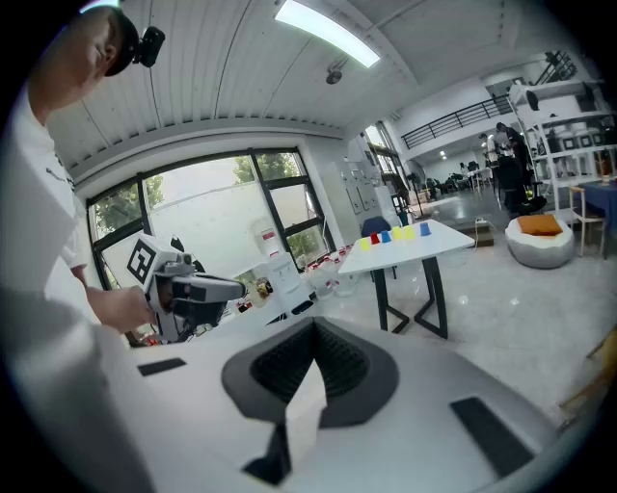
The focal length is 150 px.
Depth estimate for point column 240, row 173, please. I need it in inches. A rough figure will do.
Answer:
79
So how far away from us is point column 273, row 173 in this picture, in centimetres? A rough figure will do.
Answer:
231
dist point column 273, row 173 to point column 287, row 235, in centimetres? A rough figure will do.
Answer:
111
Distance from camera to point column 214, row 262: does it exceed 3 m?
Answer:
no
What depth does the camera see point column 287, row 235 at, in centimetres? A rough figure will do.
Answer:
230
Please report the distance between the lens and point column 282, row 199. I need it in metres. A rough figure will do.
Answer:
2.38
